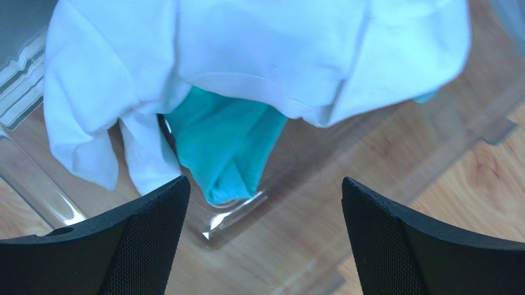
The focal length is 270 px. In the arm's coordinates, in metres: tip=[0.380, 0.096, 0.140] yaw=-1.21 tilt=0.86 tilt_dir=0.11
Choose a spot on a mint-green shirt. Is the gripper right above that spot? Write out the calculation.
Mint-green shirt: at (228, 144)
Where the gripper would land: (243, 170)
Gap right in the image ~ -0.012 m
Gap up in the image ~ 0.019 m
Image right, in the arm's axes = (cos(yaw), sin(yaw)) = (cos(-1.21), sin(-1.21)) = (0.353, -0.936)
Image up, in the arm's axes = (-sin(yaw), cos(yaw)) = (0.936, 0.353)
Move = gap right * image right + gap up * image up = -0.012 * (0.353, -0.936) + 0.019 * (0.936, 0.353) = (0.014, 0.018) m
Target = tip + move = (0.380, 0.096) + (0.014, 0.018) = (0.394, 0.114) m
Distance to move = sqrt(0.014**2 + 0.018**2) = 0.023 m
Lined up (within 0.02 m)? 0.023 >= 0.02, so no
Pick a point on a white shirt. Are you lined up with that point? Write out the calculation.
White shirt: at (259, 55)
Where the gripper would land: (243, 170)
Gap right in the image ~ 0.005 m
Gap up in the image ~ 0.082 m
Image right, in the arm's axes = (cos(yaw), sin(yaw)) = (cos(-1.21), sin(-1.21)) = (0.353, -0.936)
Image up, in the arm's axes = (-sin(yaw), cos(yaw)) = (0.936, 0.353)
Move = gap right * image right + gap up * image up = 0.005 * (0.353, -0.936) + 0.082 * (0.936, 0.353) = (0.079, 0.024) m
Target = tip + move = (0.380, 0.096) + (0.079, 0.024) = (0.459, 0.120) m
Distance to move = sqrt(0.079**2 + 0.024**2) = 0.083 m
Lined up (within 0.02 m)? 0.083 >= 0.02, so no
